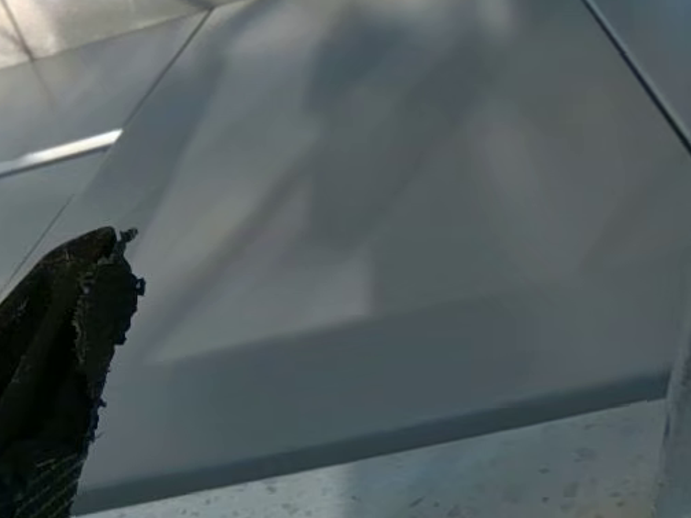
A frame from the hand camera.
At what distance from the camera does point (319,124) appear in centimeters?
about 47.1 centimetres

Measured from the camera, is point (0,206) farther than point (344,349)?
yes

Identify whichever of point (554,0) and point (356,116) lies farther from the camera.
point (554,0)

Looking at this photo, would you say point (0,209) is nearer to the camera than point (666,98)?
no

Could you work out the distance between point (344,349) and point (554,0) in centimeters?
about 35.9 centimetres

